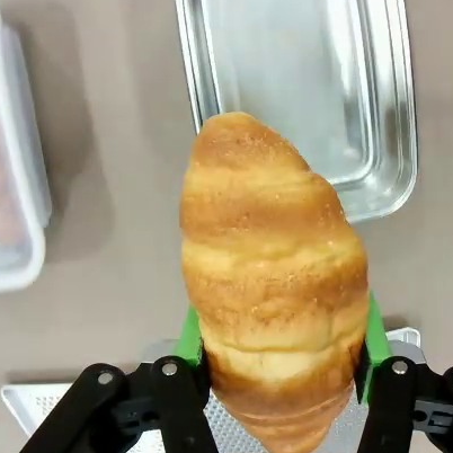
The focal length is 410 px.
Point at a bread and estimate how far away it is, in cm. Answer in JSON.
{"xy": [274, 256], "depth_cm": 10.1}
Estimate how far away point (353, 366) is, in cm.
11.3
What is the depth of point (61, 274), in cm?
28.6
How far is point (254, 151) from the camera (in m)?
0.105
